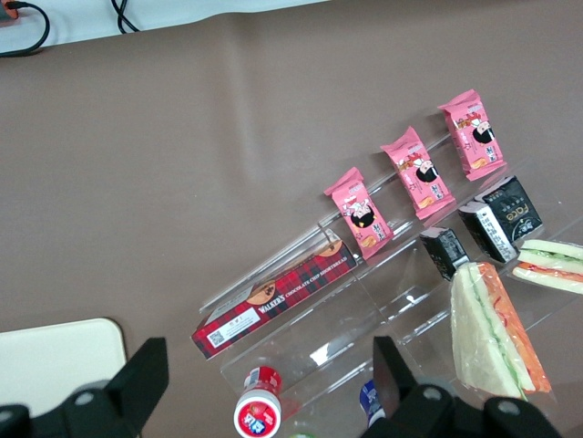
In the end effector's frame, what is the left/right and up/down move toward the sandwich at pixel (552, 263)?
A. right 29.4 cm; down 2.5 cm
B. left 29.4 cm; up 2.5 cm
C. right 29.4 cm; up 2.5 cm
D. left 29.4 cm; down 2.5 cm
A
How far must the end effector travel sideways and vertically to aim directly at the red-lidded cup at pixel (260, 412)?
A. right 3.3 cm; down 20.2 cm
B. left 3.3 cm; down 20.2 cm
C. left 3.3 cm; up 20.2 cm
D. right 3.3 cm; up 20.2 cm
B
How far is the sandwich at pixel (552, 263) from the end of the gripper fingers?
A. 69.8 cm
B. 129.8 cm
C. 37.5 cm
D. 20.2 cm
C
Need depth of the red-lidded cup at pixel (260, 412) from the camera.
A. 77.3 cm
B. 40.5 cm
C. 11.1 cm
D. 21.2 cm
B
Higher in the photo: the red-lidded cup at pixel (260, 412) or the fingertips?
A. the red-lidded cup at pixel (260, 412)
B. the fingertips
B
